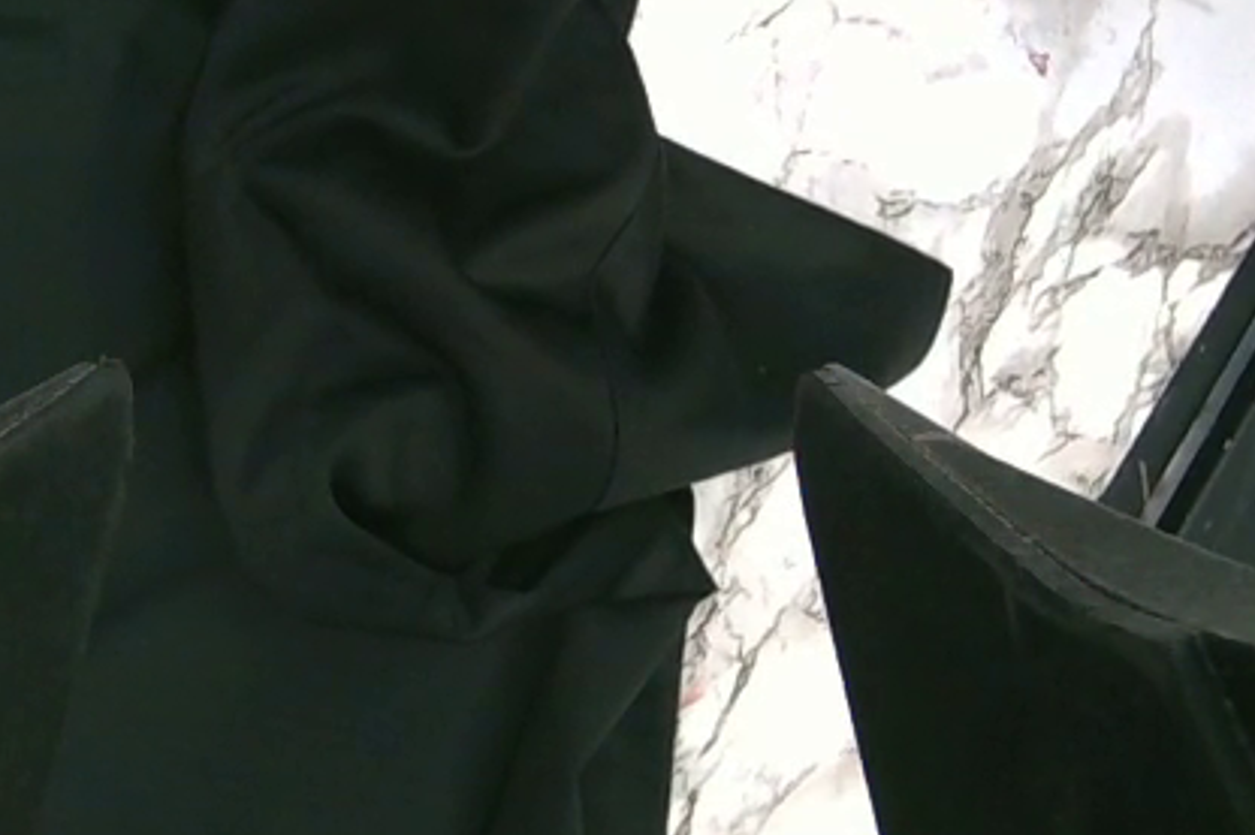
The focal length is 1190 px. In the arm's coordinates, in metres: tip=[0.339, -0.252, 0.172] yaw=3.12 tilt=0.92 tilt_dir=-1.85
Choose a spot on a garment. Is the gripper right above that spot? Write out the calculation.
Garment: at (236, 94)
Spot straight below the gripper: (320, 335)
Gap right in the image ≈ -0.017 m
Gap up in the image ≈ 0.051 m
Image right, in the arm's axes = (cos(yaw), sin(yaw)) = (cos(3.12), sin(3.12)) = (-1.000, 0.022)
Image up, in the arm's axes = (-sin(yaw), cos(yaw)) = (-0.022, -1.000)
Move = gap right · image right + gap up · image up = -0.017 · (-1.000, 0.022) + 0.051 · (-0.022, -1.000) = (0.016, -0.051) m
Goal = tip + move = (0.339, -0.252) + (0.016, -0.051) = (0.355, -0.303) m
Length of the move = √(0.016² + (-0.051)²) = 0.053 m
Lined up (within 0.02 m)? 0.053 ≥ 0.02, so no
